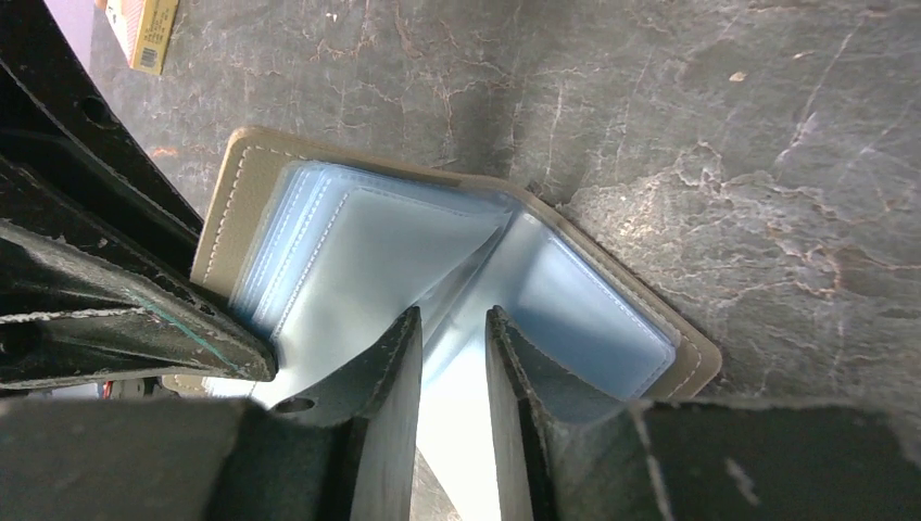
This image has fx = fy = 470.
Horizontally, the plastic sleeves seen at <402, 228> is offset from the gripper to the left.
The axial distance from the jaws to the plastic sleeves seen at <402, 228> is 5 mm.
